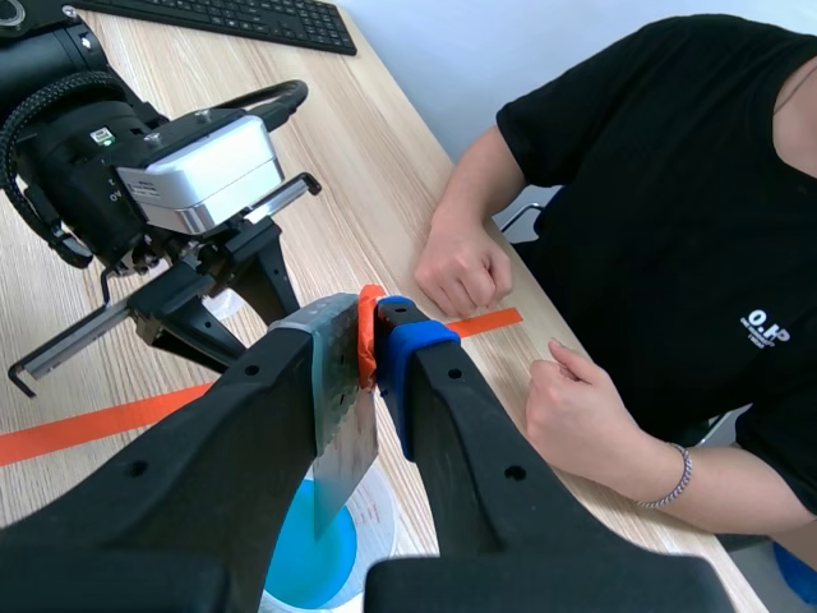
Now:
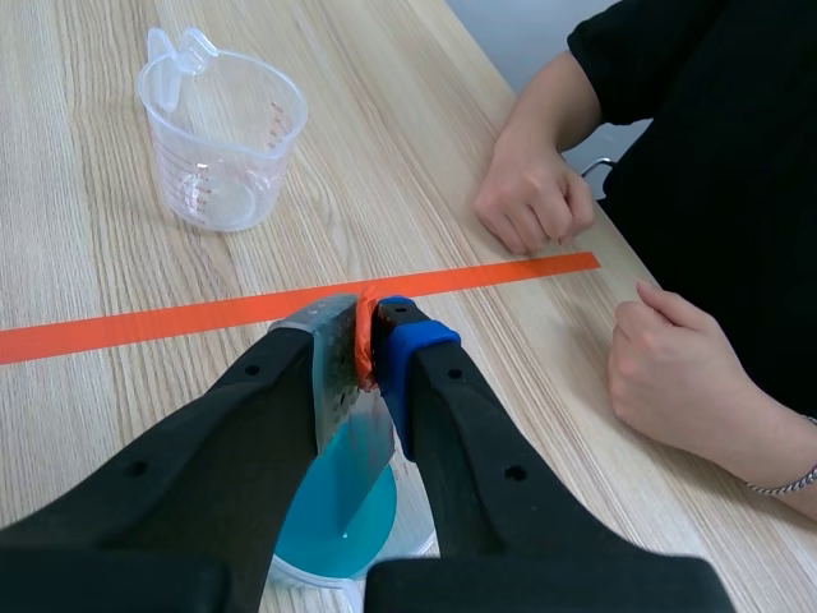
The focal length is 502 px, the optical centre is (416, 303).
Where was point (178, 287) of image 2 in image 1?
[172, 375]
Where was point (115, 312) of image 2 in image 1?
[122, 401]
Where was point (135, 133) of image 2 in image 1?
hidden
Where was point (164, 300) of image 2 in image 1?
[161, 387]
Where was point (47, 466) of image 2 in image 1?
hidden
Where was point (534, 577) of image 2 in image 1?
on the gripper
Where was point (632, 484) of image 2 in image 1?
hidden
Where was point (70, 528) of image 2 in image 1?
on the gripper
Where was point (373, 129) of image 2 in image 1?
[327, 209]
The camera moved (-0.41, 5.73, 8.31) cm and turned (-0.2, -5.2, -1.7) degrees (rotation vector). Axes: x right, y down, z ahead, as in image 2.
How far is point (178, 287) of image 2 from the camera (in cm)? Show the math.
Same point in image 1: (172, 375)
Lens distortion: small
With the camera's turn undone = (172, 375) rotated by (0.2, 5.2, 1.7) degrees = (224, 364)
Parallax in y = 364 - 287 = 77 px
Pixels from centre = 364 - 303 = 61 px
Depth = (focal length * move down - pixels from centre * move ahead) / parallax = (502 * 5.73 - 61 * 8.31) / 77 = (2876.46 - 506.91) / 77 = 2369.55 / 77 = 30.8 cm
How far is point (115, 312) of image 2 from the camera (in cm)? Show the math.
Same point in image 1: (122, 401)
Lens distortion: small
With the camera's turn undone = (122, 401) rotated by (0.2, 5.2, 1.7) degrees = (178, 387)
Parallax in y = 387 - 312 = 75 px
Pixels from centre = 387 - 303 = 84 px
Depth = (focal length * move down - pixels from centre * move ahead) / parallax = (502 * 5.73 - 84 * 8.31) / 75 = (2876.46 - 698.04) / 75 = 2178.42 / 75 = 29.0 cm
